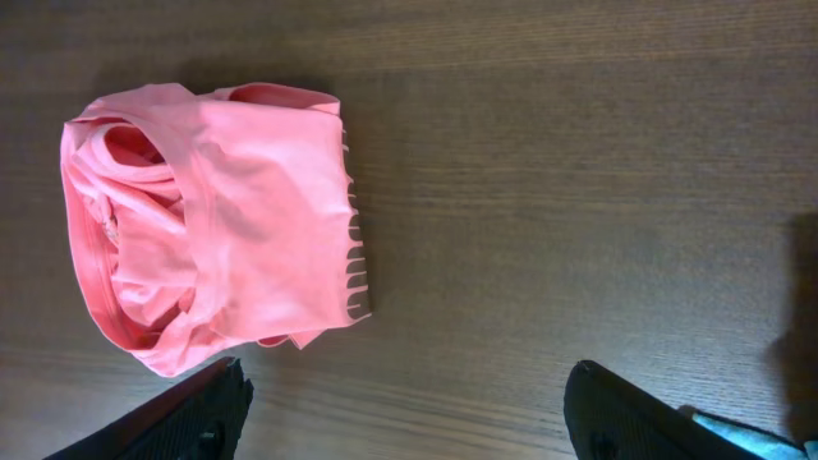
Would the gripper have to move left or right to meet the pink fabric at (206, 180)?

Left

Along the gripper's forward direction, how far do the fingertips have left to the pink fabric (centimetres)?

18.2 cm

